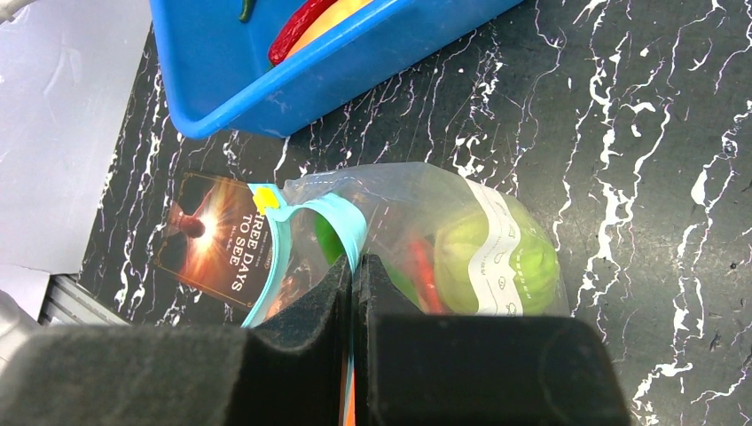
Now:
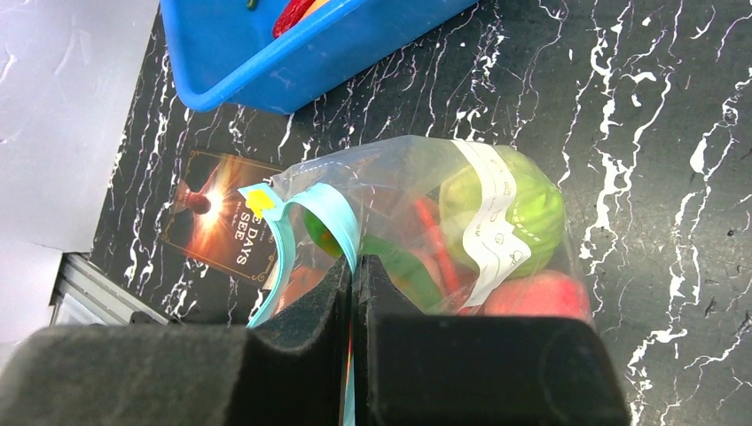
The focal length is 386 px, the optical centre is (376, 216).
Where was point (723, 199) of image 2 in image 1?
[725, 231]
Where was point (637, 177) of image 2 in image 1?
[638, 208]
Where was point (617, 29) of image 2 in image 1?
[616, 59]
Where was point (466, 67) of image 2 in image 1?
[464, 93]
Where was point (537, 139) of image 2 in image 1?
[538, 168]
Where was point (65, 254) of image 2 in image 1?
[52, 276]
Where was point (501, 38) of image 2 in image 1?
[499, 65]
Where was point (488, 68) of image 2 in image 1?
[487, 95]
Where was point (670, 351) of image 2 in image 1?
[676, 386]
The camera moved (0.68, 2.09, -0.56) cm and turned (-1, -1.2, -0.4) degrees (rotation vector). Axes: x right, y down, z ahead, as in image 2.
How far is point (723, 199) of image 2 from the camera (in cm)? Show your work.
Same point in image 1: (725, 231)
Lens distortion: small
Without the rotation = (725, 231) rotated by (1, 1.2, 0.4) degrees = (740, 227)
Shift in y = 227 - 199 = 28 px
Pixels from centre = 227 - 216 = 11 px
Depth = (focal length · move down - pixels from centre · move ahead) / shift = (386 · 2.09 - 11 · (-0.56)) / 28 = (806.74 - (-6.16)) / 28 = 812.9 / 28 = 29.0 cm
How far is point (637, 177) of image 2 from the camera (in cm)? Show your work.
Same point in image 1: (638, 208)
Lens distortion: small
Without the rotation = (638, 208) rotated by (1, 1.2, 0.4) degrees = (650, 203)
Shift in y = 203 - 177 = 26 px
Pixels from centre = 203 - 216 = -13 px
Depth = (focal length · move down - pixels from centre · move ahead) / shift = (386 · 2.09 - (-13) · (-0.56)) / 26 = (806.74 - 7.28) / 26 = 799.46 / 26 = 30.7 cm
